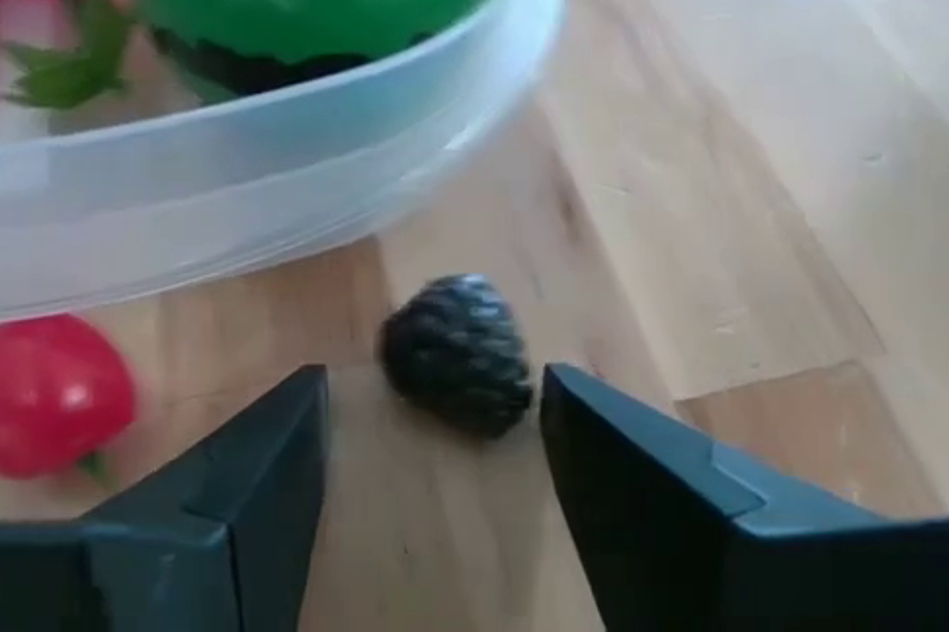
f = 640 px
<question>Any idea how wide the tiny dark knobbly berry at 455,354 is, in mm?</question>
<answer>27 mm</answer>
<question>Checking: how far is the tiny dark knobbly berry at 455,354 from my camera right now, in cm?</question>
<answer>10.3 cm</answer>
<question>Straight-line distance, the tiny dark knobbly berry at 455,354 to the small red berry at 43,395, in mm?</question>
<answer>63 mm</answer>
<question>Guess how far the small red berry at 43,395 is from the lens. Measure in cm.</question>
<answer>9.2 cm</answer>
